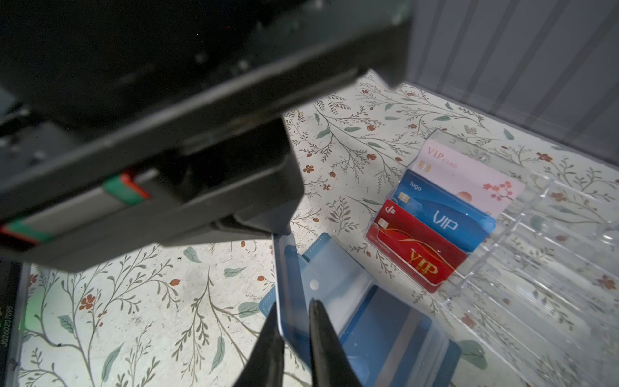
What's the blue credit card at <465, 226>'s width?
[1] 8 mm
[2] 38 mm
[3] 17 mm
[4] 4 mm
[2]
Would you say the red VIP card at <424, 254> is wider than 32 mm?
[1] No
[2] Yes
[2]
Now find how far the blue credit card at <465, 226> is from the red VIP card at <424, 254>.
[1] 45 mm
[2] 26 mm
[1]
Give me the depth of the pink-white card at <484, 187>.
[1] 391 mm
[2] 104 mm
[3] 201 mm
[3]
